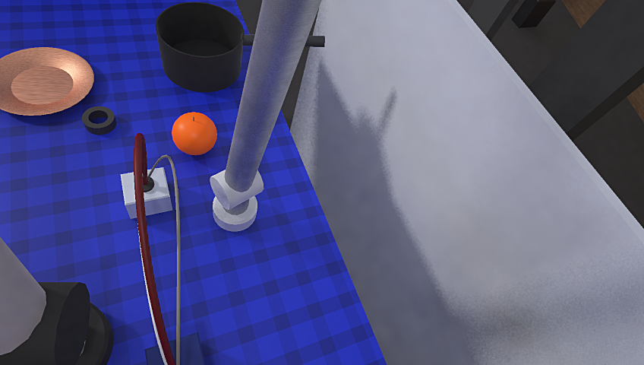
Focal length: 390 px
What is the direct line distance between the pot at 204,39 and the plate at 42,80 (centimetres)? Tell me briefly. My estimate is 33.2 cm.
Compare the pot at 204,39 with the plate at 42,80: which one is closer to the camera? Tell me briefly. the plate
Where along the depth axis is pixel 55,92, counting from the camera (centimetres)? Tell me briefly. Somewhere near 72.6 cm.
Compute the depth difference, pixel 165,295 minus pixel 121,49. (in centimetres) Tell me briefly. -24.2 cm.
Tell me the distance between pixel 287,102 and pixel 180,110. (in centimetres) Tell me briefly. I'd say 115.4 cm.
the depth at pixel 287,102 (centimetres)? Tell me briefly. 189.4 cm.
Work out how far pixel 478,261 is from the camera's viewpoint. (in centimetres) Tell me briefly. Around 76.8 cm.
